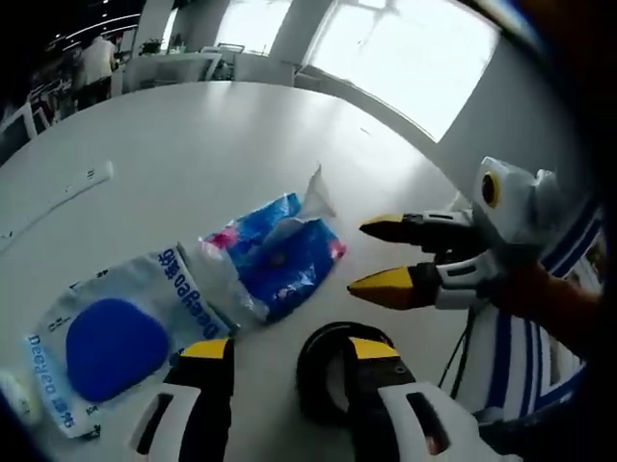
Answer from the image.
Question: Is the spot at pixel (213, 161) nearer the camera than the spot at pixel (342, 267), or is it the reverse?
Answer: spot at pixel (342, 267)

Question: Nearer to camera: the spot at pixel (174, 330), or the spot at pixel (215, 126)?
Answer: spot at pixel (174, 330)

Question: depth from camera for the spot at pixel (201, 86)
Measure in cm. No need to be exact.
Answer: 49

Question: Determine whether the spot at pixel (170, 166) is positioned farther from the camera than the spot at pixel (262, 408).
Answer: yes

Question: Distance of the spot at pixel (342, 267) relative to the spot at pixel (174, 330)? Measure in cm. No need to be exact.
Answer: 19

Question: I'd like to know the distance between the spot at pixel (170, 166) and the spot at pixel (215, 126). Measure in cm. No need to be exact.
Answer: 15

